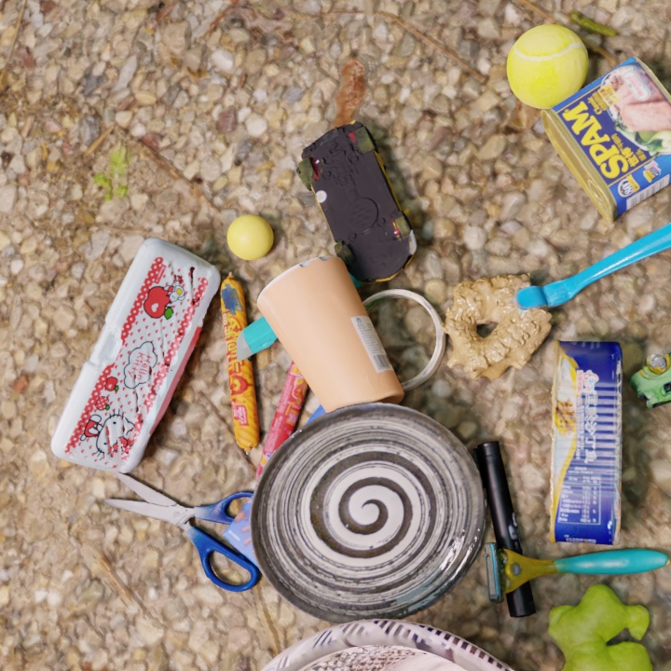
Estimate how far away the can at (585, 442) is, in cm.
61.9
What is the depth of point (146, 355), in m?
0.69
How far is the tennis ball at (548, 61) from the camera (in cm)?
68.6
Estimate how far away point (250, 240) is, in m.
0.73
